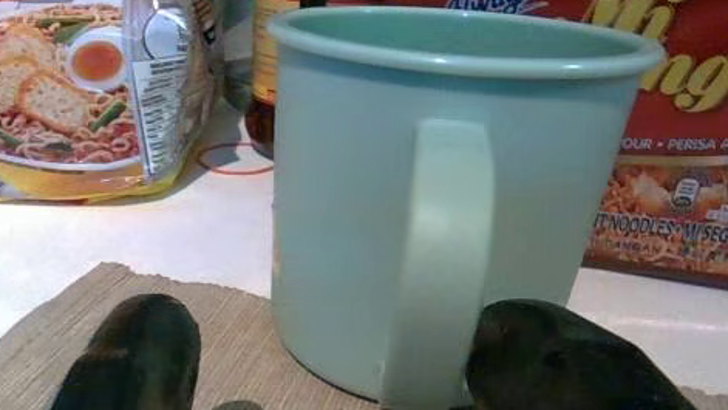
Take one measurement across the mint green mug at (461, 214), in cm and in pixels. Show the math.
Physical size ≈ 6.7 cm
Edges: (274, 198), (593, 226)
Size in the image = sqrt((593 - 274)^2 + (226 - 198)^2) = 320 px
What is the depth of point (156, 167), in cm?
24.1
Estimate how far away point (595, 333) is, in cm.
8.3
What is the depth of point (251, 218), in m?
0.23
